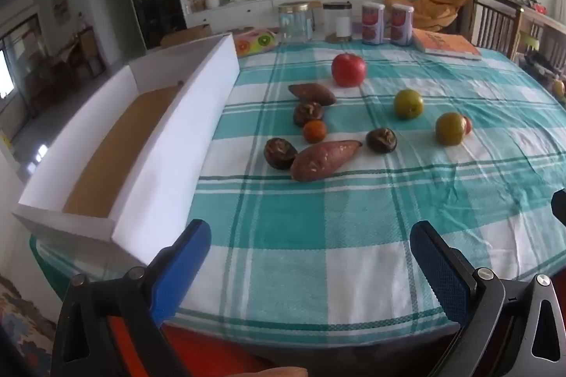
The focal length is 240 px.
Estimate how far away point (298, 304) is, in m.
0.18
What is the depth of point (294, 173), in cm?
26.9
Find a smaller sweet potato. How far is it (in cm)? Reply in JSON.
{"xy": [308, 92], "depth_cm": 38.7}
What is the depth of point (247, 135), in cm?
35.8
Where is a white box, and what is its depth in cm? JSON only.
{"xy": [148, 215], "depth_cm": 18.0}
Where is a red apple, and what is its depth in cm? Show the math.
Pixel: (347, 66)
Opposite edges: (331, 70), (366, 70)
Span in pixels = 366 − 331 = 35 px
Physical span ≈ 6.4 cm
Distance from the camera = focal length × physical span / span in pixels = 240 × 6.4 / 35 = 43.9 cm
